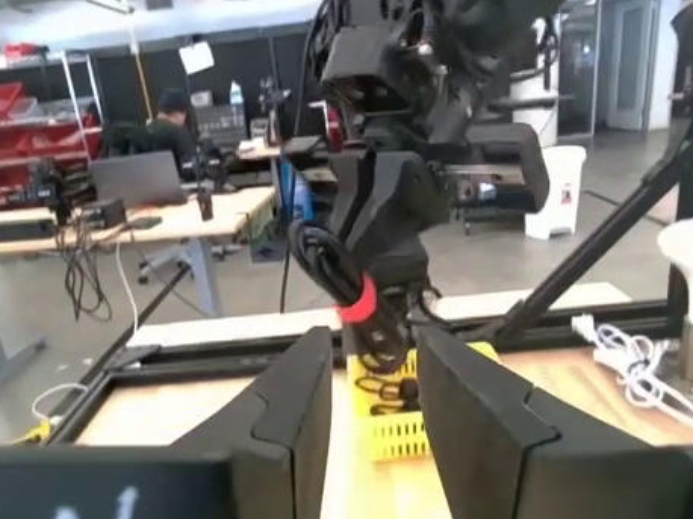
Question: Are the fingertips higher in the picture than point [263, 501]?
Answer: Yes.

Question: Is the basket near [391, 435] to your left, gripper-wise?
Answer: no

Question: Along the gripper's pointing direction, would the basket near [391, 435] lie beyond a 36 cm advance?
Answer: no

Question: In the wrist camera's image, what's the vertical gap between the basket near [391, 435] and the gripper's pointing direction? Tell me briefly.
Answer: Roughly 23.9 cm down.

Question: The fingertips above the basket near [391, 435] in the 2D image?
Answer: Yes.

